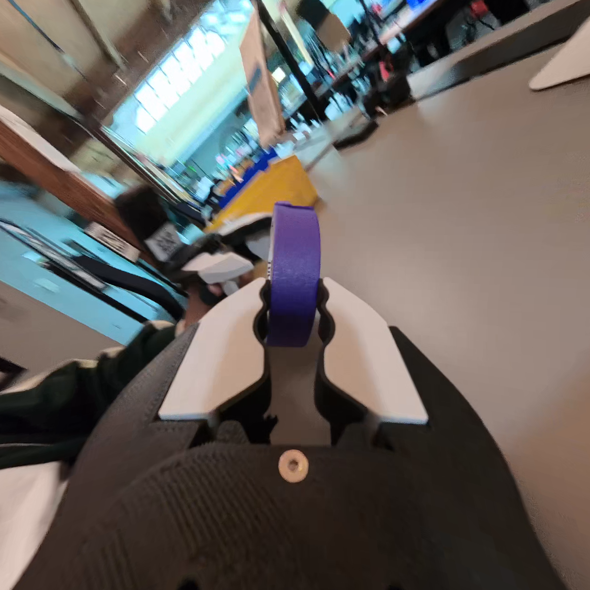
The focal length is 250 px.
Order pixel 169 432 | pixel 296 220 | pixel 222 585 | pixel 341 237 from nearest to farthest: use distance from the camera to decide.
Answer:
pixel 222 585 → pixel 169 432 → pixel 296 220 → pixel 341 237

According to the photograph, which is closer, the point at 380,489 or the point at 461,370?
the point at 380,489

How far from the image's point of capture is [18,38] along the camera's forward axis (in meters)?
2.987

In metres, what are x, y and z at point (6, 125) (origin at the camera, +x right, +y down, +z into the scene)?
(-1.503, -0.881, 1.288)

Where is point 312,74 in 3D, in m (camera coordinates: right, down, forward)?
(0.279, -3.416, 3.840)

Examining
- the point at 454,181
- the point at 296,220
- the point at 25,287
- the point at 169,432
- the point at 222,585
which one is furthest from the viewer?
the point at 25,287

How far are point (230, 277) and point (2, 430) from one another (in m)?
0.376

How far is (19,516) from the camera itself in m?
0.224

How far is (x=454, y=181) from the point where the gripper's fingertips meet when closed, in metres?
0.263

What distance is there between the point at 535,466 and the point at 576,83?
0.374 m

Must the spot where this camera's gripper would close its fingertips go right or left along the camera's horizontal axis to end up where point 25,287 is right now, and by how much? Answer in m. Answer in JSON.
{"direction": "left", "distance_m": 3.399}

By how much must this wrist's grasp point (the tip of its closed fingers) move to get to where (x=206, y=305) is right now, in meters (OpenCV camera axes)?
(-0.107, 0.020, 0.155)

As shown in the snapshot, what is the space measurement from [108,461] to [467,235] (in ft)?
0.911

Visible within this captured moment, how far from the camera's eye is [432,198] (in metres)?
0.293

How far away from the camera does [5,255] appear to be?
10.682 feet

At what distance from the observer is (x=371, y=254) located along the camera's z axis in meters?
0.303

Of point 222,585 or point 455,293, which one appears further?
point 455,293

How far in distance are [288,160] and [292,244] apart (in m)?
0.497

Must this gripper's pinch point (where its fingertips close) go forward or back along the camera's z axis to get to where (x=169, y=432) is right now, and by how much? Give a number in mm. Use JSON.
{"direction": "back", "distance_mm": 86}

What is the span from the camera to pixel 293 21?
15.658ft

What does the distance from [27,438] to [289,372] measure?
13.66 inches

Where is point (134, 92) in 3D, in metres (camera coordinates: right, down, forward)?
(-3.028, -3.809, 4.660)

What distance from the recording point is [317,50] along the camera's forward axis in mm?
3097

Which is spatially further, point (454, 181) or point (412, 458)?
point (454, 181)

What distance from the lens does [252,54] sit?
1.103 meters

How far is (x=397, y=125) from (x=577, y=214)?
1.515 ft

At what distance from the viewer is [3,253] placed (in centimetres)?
326.8
